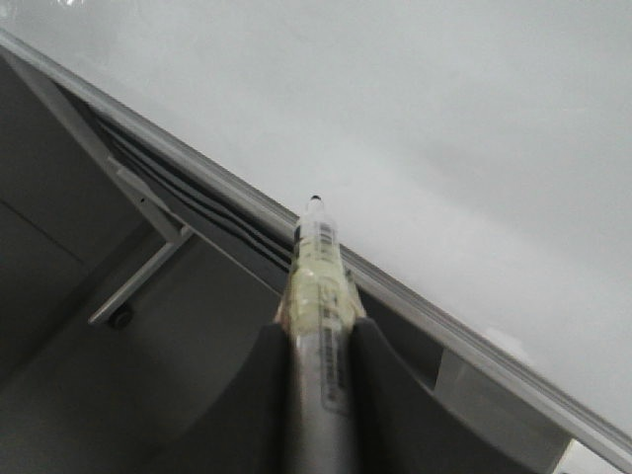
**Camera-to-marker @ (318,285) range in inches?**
4.7

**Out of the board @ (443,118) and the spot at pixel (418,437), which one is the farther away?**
board @ (443,118)

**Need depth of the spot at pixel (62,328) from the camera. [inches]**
48.2

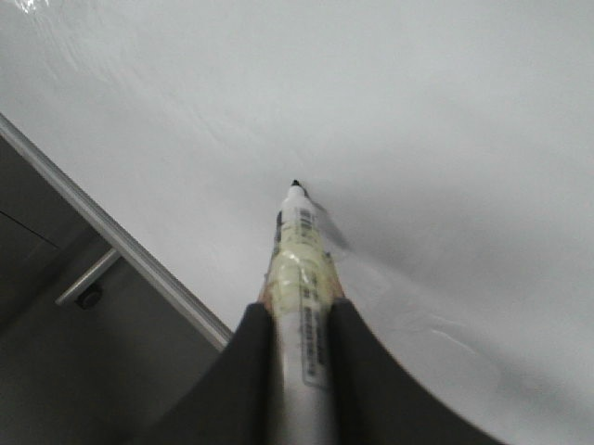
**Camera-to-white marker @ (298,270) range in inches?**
4.8

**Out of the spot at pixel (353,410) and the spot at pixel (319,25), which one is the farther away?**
spot at pixel (319,25)

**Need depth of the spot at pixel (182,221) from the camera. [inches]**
9.9

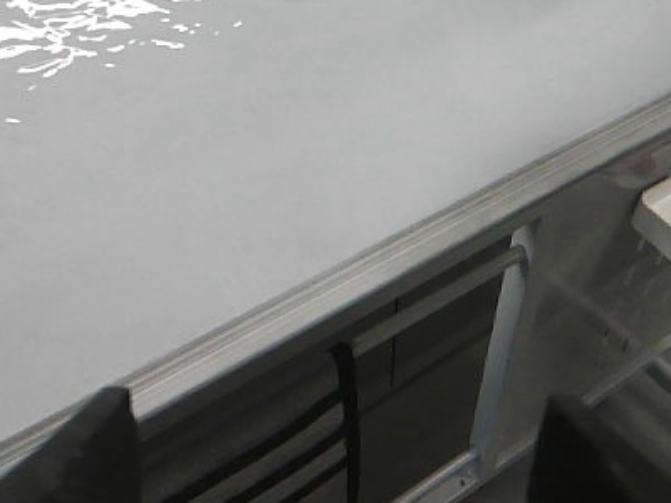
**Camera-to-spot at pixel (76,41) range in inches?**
11.6

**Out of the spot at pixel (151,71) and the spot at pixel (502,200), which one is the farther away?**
spot at pixel (502,200)

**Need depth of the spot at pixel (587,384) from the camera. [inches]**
31.2

